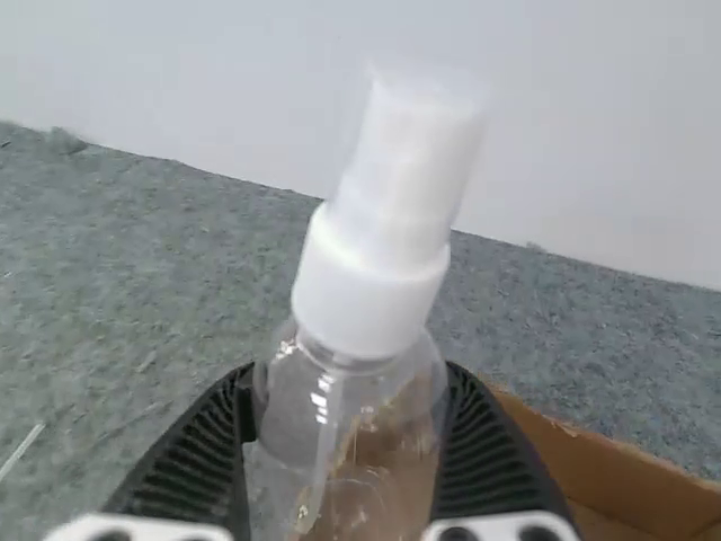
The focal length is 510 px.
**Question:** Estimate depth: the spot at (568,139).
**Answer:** Roughly 43.1 centimetres.

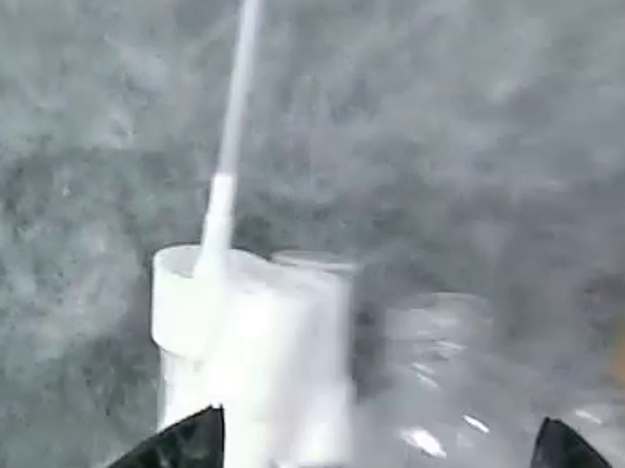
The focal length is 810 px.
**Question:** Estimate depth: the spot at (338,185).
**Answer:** Roughly 16.1 centimetres.

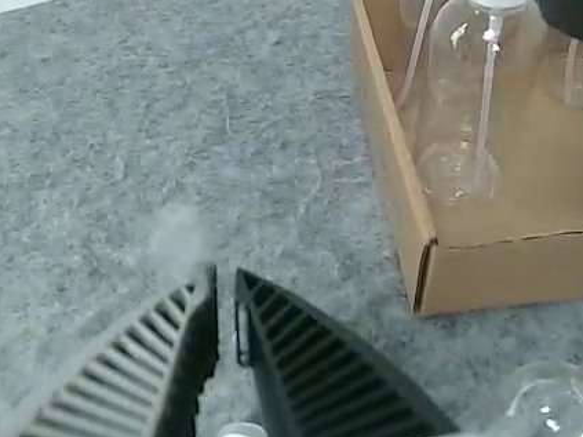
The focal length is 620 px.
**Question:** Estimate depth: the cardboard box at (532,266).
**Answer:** Roughly 22.5 centimetres.

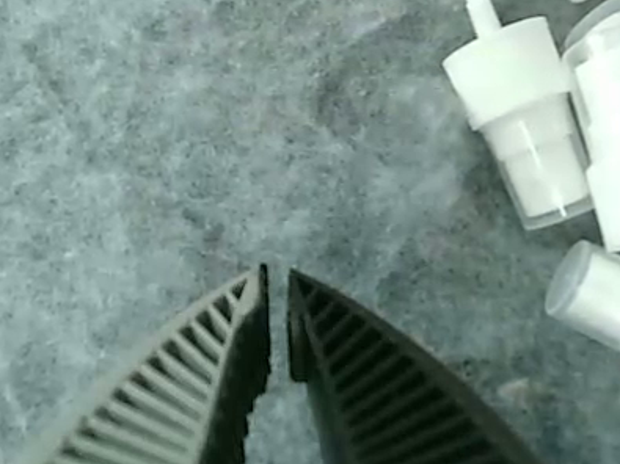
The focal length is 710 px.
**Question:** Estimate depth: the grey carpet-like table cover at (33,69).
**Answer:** Roughly 15.7 centimetres.

